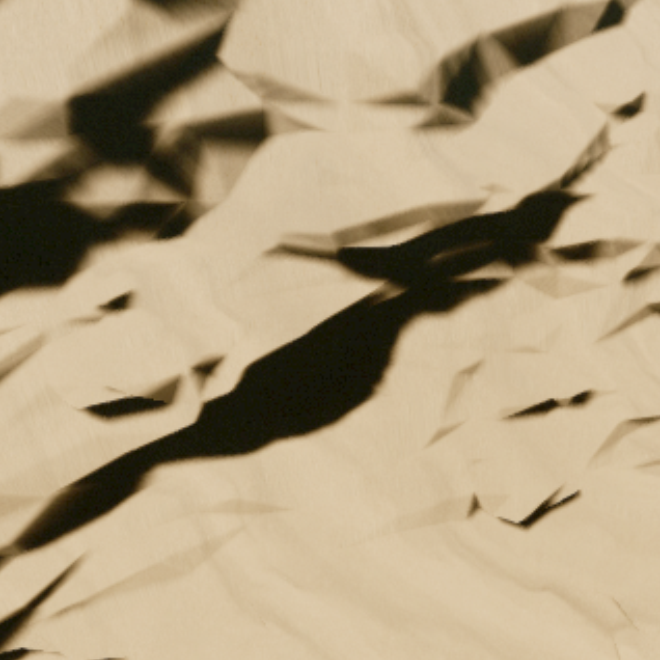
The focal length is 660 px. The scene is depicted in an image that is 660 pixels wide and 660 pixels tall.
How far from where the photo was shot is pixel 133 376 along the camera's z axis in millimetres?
9224

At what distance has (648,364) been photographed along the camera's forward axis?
34.5ft

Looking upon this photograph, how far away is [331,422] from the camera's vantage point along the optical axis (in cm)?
1084

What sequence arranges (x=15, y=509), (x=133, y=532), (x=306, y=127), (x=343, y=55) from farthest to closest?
(x=133, y=532)
(x=15, y=509)
(x=306, y=127)
(x=343, y=55)

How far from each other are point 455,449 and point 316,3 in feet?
22.2

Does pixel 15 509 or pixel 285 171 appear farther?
pixel 15 509

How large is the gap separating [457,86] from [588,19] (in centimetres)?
251

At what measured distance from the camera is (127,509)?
1077 cm

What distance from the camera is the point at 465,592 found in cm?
1076

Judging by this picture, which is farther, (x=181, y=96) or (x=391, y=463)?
(x=391, y=463)

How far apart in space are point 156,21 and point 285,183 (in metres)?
2.22

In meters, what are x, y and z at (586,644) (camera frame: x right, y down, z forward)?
(4.20, 5.13, 10.22)

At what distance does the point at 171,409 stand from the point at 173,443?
110cm

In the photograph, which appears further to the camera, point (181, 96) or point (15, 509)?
point (15, 509)

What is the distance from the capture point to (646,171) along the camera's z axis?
984 cm

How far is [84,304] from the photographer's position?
30.9 feet

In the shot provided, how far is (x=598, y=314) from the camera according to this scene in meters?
10.2

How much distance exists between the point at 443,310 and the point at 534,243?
1681 mm

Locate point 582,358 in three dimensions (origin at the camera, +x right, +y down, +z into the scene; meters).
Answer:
(4.16, 0.47, 10.42)

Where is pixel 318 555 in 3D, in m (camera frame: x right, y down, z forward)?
(-0.13, 3.70, 10.85)

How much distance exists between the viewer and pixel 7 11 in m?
7.43

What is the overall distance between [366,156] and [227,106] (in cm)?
174

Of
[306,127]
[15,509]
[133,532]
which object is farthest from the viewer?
[133,532]
